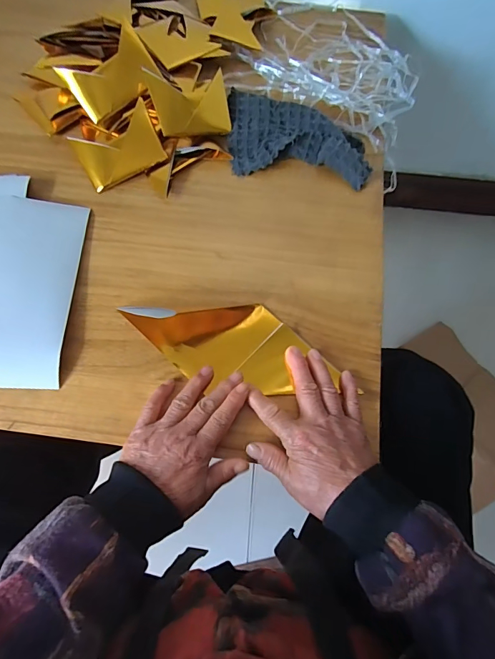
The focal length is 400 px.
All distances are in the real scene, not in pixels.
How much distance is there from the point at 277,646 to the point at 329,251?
365mm

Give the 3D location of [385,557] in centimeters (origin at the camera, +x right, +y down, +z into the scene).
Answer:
(9.8, 16.2, 28.3)

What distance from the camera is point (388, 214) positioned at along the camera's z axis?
884mm

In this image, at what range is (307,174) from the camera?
1.605ft

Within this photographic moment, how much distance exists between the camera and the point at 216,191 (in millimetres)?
483

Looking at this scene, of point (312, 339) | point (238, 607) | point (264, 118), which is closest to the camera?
point (238, 607)

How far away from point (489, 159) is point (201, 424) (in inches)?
35.23

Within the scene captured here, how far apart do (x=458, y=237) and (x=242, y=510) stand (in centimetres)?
76.2

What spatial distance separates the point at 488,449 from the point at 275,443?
716 mm

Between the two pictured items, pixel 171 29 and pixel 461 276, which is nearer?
pixel 171 29

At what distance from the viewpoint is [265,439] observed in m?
0.374

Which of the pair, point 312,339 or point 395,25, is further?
point 395,25

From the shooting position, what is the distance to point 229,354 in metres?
0.414

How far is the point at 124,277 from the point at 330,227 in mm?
242

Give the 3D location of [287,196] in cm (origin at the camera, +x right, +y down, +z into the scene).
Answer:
(4.8, -15.9, 47.9)

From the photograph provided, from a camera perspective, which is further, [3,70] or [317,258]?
[3,70]

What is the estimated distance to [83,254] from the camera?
1.453ft

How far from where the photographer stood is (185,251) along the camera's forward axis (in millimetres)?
451

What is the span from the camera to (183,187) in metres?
0.483

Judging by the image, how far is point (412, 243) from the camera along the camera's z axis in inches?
35.59

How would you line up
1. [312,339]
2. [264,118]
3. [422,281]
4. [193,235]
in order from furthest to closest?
1. [422,281]
2. [264,118]
3. [193,235]
4. [312,339]

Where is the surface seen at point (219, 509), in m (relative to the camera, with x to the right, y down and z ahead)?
(-0.053, 0.349, 0.771)
